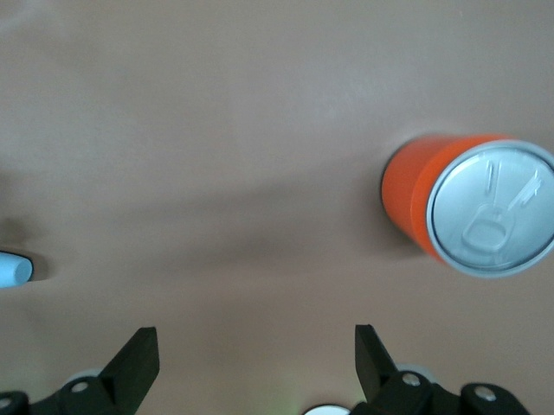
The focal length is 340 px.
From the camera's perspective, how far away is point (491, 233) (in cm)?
40.3

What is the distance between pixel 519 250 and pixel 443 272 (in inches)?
9.09

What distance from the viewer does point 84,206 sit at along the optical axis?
0.650 meters

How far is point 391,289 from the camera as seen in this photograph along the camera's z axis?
64.0 cm

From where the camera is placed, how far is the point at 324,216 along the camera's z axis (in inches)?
24.34

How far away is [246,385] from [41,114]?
673 millimetres

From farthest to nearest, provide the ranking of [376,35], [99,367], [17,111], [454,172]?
[99,367] → [17,111] → [376,35] → [454,172]

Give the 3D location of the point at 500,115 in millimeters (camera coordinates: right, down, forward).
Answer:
(371, -157, 555)

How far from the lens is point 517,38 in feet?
1.737

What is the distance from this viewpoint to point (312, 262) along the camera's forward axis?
0.640 m

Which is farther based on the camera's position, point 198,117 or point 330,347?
point 330,347

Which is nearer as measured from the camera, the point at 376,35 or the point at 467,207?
the point at 467,207

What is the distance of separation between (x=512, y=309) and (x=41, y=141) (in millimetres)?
949

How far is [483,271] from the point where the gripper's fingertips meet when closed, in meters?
0.364

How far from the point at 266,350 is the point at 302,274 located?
0.186 metres

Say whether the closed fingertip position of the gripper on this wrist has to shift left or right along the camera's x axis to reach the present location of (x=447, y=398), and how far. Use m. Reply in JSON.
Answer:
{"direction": "right", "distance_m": 0.063}

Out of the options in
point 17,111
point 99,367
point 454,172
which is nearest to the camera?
point 454,172

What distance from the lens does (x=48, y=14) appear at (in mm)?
577

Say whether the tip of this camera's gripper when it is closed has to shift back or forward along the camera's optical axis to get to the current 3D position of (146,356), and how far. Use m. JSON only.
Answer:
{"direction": "back", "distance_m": 0.023}

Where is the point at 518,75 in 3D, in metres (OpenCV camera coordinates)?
(0.389, -0.217, 0.541)

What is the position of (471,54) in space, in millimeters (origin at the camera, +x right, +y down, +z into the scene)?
(313, -251, 540)

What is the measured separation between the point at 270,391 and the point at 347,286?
29.0 centimetres

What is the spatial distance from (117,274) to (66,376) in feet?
0.959

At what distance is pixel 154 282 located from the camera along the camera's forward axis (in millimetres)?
675

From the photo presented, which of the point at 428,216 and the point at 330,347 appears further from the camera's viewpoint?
the point at 330,347

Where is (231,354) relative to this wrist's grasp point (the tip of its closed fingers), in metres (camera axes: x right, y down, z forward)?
(-0.089, 0.247, 0.535)

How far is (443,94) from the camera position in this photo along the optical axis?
55.6cm
